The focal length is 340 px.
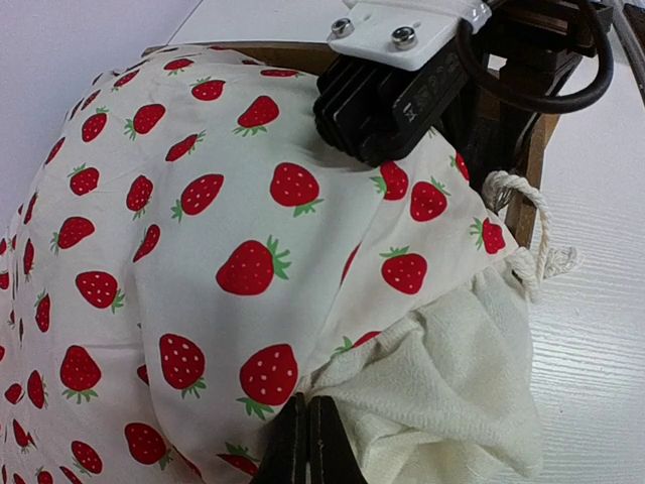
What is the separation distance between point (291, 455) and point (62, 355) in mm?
98

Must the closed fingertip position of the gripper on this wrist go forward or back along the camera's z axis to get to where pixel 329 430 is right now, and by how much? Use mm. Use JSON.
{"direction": "back", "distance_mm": 19}

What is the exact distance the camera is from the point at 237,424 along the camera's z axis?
8.1 cm

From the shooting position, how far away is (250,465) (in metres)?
0.08

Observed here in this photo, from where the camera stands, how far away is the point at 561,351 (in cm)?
20.2

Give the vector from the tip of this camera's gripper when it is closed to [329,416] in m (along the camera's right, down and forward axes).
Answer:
(0.004, -0.007, -0.014)

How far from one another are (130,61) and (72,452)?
1.849 feet

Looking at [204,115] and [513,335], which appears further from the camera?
[204,115]

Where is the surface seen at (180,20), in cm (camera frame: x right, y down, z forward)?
(-25.3, -41.3, 53.7)

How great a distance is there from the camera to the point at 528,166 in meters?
0.16

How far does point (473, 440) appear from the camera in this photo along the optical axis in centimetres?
7.5

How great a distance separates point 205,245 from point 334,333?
0.146ft

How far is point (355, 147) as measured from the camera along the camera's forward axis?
96mm

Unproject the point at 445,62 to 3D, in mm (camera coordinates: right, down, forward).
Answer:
(39, -51, 88)

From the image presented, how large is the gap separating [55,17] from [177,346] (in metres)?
0.51

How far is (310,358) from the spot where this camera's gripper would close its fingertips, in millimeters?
20

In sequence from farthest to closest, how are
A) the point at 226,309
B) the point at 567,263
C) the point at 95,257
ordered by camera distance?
the point at 567,263 → the point at 95,257 → the point at 226,309

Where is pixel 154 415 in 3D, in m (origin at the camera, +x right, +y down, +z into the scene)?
(-0.054, 0.062, 0.099)

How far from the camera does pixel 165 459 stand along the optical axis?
0.10 m

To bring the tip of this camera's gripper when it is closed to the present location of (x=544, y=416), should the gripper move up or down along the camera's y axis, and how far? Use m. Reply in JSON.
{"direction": "down", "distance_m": 0.080}

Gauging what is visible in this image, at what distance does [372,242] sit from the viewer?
0.10m

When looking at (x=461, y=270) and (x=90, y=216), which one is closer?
(x=461, y=270)

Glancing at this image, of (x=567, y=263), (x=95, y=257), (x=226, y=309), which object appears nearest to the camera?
(x=226, y=309)

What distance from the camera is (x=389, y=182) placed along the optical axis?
101 millimetres

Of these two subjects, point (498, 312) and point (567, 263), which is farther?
point (567, 263)

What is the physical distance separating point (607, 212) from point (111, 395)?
36.5cm

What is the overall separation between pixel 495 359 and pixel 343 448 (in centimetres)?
5.4
